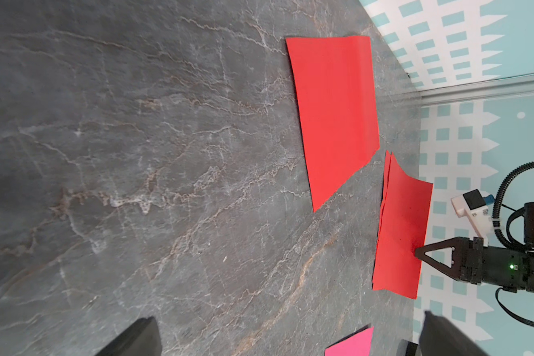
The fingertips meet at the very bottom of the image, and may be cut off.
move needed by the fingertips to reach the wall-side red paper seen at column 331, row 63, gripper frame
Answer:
49mm to the right, 64mm up and 246mm forward to reach the wall-side red paper seen at column 331, row 63.
